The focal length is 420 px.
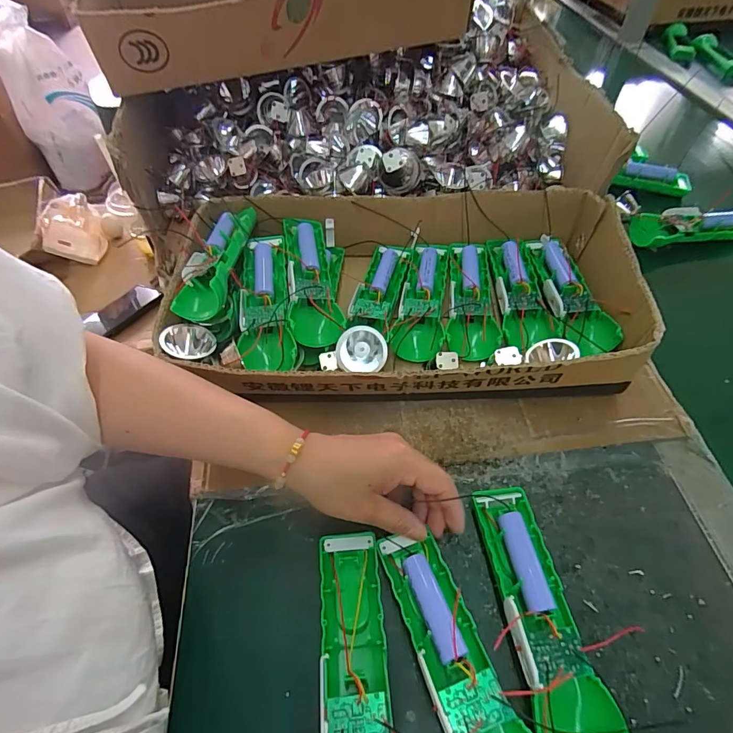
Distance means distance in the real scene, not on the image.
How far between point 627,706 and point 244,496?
0.971ft

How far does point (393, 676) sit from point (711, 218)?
567mm

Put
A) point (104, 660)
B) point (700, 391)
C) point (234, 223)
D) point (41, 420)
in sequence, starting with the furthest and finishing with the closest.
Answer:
point (700, 391) → point (234, 223) → point (41, 420) → point (104, 660)

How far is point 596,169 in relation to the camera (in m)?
0.46

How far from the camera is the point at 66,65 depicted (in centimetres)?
120.6

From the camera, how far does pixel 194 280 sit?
376 mm

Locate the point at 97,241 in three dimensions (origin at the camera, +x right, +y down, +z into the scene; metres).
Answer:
(-0.481, -0.220, 0.763)

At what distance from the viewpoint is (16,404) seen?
214 mm

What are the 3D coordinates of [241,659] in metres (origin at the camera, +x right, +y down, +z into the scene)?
(-0.085, 0.200, 0.277)

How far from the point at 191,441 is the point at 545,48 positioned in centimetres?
62.9

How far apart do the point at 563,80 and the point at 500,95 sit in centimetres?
6.8

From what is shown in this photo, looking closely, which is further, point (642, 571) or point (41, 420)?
point (642, 571)

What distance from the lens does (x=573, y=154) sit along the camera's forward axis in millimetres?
490

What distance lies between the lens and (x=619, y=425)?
360 millimetres

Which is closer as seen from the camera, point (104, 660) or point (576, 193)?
point (104, 660)

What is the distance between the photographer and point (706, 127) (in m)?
1.43

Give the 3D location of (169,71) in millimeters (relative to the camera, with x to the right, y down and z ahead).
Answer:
(-195, -289, 430)

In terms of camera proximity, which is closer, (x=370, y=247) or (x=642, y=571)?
(x=642, y=571)

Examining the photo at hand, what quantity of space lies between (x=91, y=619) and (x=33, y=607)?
0.03 meters

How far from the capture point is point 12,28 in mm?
1031

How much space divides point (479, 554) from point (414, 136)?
1.416ft

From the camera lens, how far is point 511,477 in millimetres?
348

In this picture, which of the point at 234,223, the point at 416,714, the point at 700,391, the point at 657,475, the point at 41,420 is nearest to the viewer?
the point at 41,420
